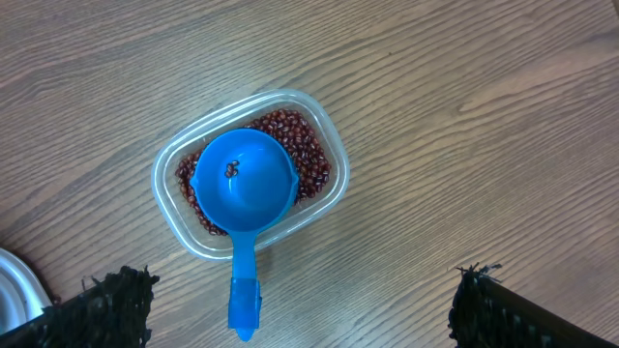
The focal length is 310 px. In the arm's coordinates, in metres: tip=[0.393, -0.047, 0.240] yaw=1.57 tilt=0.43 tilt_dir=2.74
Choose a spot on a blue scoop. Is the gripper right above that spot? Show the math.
Blue scoop: at (246, 199)
Going straight down, the gripper lands at: (270, 206)
Gap right in the picture ≈ -0.021 m
Gap up in the picture ≈ 0.004 m
Picture right, in the arm's axes = (cos(yaw), sin(yaw)) = (cos(1.57), sin(1.57)) = (0.001, 1.000)
Picture up, in the arm's axes = (-sin(yaw), cos(yaw)) = (-1.000, 0.001)
Move = gap right × picture right + gap up × picture up = -0.021 × (0.001, 1.000) + 0.004 × (-1.000, 0.001) = (-0.004, -0.021) m
Goal = tip + move = (0.393, -0.047) + (-0.004, -0.021) = (0.389, -0.068) m
Length of the move = √((-0.004)² + (-0.021)²) = 0.021 m
Lined up (within 0.02 m)? 0.021 ≥ 0.02, so no
